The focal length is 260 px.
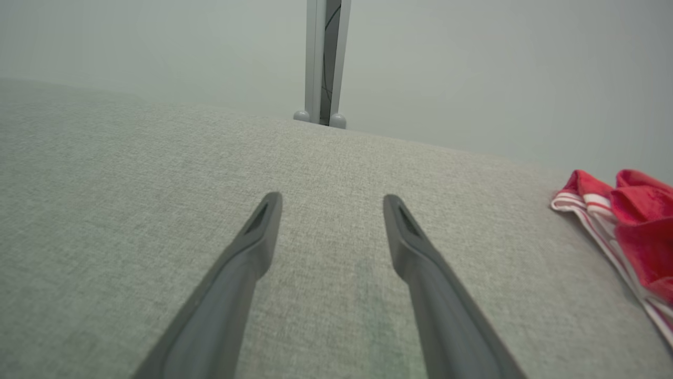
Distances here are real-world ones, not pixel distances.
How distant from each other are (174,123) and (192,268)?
0.577ft

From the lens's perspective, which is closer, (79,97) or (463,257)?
(463,257)

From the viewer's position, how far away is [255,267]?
0.258 ft

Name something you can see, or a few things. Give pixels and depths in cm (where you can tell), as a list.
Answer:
- grey post (323, 57): 54.3 cm
- garment (639, 226)

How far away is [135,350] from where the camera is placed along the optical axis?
0.085 metres

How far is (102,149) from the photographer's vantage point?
0.598 ft

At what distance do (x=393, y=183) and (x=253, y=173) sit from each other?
0.099 meters

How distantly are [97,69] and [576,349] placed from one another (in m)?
0.952

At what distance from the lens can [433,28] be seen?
1.530 ft

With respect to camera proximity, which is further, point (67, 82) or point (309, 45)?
point (67, 82)

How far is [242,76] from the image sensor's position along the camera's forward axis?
0.574 metres

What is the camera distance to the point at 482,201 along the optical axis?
182 mm

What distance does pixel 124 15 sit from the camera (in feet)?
1.760

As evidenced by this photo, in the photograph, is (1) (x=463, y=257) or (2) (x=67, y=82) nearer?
(1) (x=463, y=257)

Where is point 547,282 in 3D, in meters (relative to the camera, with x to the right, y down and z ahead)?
(0.109, 0.048, 0.128)

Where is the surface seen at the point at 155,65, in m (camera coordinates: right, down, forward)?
(-0.423, -0.290, 0.592)

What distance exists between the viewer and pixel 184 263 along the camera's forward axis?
0.374ft

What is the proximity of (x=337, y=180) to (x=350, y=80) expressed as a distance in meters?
0.437
